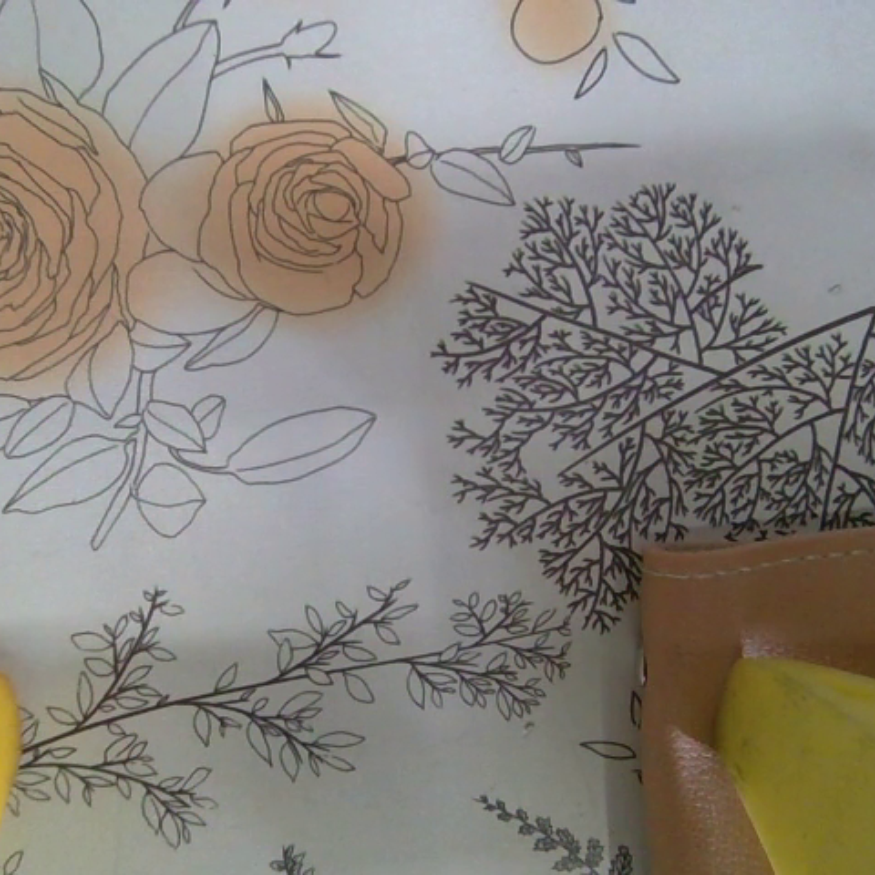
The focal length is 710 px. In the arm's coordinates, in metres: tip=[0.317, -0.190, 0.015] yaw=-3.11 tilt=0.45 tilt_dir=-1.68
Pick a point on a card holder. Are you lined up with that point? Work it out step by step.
Card holder: pixel (790, 593)
Going straight down, the gripper lands at: (369, 689)
Offset right in the picture ≈ 0.054 m
Offset up in the picture ≈ 0.013 m
Picture right, in the arm's axes = (cos(yaw), sin(yaw)) = (cos(-3.11), sin(-3.11)) = (-1.000, -0.032)
Picture up, in the arm's axes = (-sin(yaw), cos(yaw)) = (0.032, -1.000)
Move = offset right * picture right + offset up * picture up = 0.054 * (-1.000, -0.032) + 0.013 * (0.032, -1.000) = (-0.054, -0.015) m
Target = tip + move = (0.317, -0.190) + (-0.054, -0.015) = (0.263, -0.205) m
Length of the move = sqrt((-0.054)^2 + (-0.015)^2) = 0.056 m
Lined up (within 0.02 m)? 0.056 >= 0.02, so no
